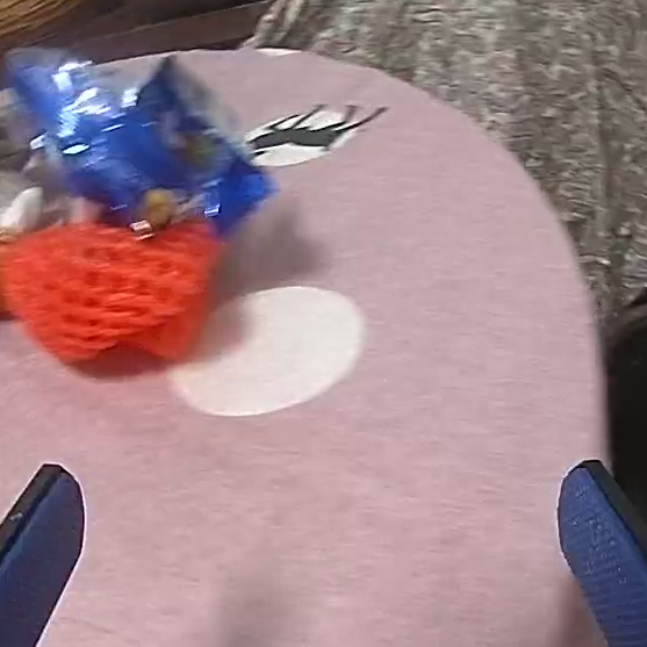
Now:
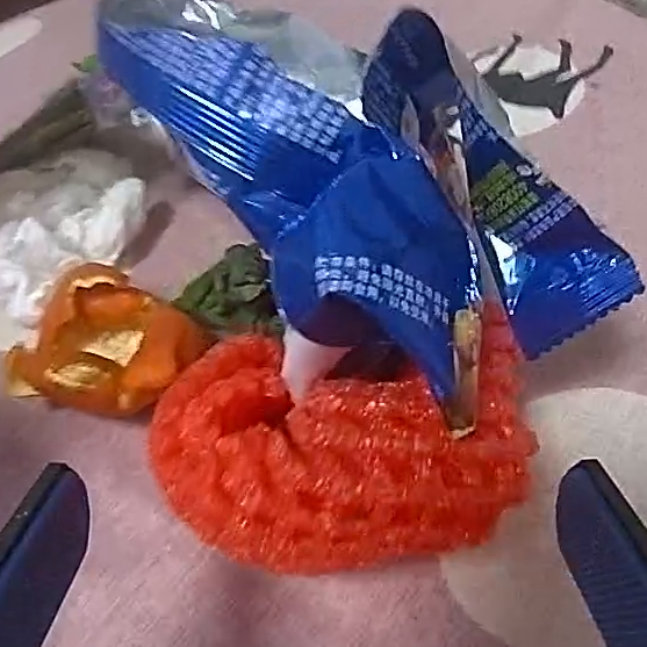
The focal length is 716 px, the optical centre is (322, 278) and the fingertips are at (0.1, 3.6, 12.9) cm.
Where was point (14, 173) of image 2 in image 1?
out of view
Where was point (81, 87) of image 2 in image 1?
[7, 121]
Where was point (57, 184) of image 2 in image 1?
out of view
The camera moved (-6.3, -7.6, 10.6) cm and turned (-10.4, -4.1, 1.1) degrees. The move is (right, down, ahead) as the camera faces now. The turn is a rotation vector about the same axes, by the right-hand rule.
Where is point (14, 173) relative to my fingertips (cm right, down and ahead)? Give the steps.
Same point in image 1: out of view, so can't triangulate
Estimated depth ≈ 23.2 cm
Right of the camera ≈ -10.8 cm
Down from the camera ≈ -3.7 cm
From the fingertips = (right, down, depth) - fingertips = (-10.8, -3.7, 23.2) - (0.1, 3.6, 12.9) = (-10.9, -7.3, 10.3) cm
Would the fingertips close on that exact spot? no
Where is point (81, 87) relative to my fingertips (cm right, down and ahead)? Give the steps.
Same point in image 1: (7, 121)
Lens distortion: too large to triangulate
Estimated depth ≈ 22.5 cm
Right of the camera ≈ -8.1 cm
Down from the camera ≈ -6.4 cm
From the fingertips = (right, down, depth) - fingertips = (-8.1, -6.4, 22.5) - (0.1, 3.6, 12.9) = (-8.2, -10.0, 9.6) cm
Would the fingertips close on that exact spot? no
